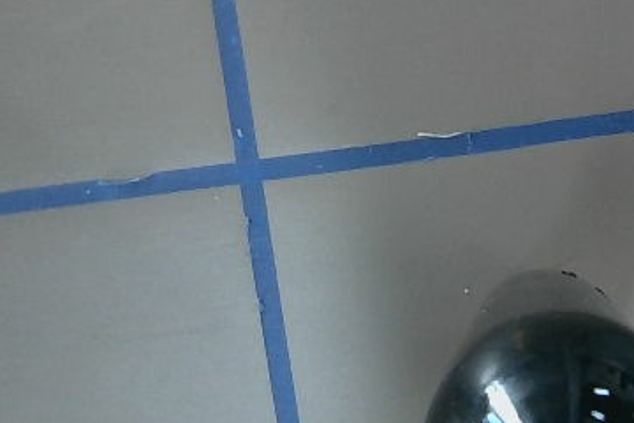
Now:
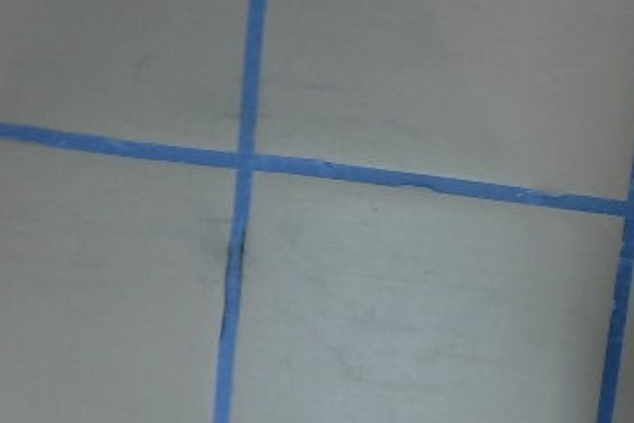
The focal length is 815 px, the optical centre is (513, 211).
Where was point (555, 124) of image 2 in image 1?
[107, 83]
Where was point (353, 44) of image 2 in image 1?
out of view
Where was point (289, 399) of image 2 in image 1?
out of view
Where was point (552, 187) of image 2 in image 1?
[129, 170]
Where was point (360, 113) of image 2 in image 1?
out of view
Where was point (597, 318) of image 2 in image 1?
[245, 326]
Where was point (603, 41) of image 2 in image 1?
out of view
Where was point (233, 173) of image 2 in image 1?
out of view
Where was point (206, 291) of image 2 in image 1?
out of view
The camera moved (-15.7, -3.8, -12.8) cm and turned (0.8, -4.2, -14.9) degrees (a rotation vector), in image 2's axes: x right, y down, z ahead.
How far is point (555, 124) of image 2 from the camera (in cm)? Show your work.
Match in image 1: (107, 83)
Lens distortion: small
With the camera's turn undone = (107, 83) rotated by (-0.8, 4.2, 14.9) degrees = (222, 9)
Disparity in x = 222 - 555 = -333 px
Pixels from centre = 222 - 513 = -291 px
Depth = (focal length * move right - pixels from centre * move ahead) / disparity = (815 * (-15.7) - (-291) * (-12.8)) / (-333) = (-12795.5 - 3724.8) / (-333) = -16520.3 / (-333) = 49.6 cm
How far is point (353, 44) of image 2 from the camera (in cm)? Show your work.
Match in image 1: out of view, so can't triangulate
Estimated depth ~ 49.5 cm
